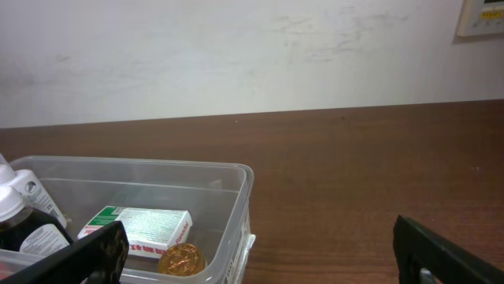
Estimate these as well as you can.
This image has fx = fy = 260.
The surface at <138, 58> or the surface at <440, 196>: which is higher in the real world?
the surface at <138, 58>
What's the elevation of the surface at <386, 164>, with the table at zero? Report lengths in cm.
around 0.0 centimetres
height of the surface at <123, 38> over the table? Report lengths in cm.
around 20.2 centimetres
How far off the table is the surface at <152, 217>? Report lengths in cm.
around 3.7 centimetres
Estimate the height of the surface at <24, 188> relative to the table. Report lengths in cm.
around 9.0 centimetres
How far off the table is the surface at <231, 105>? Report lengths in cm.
around 2.3 centimetres
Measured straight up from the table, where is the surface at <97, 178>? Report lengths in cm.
around 7.3 centimetres
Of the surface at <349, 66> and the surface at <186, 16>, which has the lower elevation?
the surface at <349, 66>
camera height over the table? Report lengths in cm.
around 25.2 centimetres
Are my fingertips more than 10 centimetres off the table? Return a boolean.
true
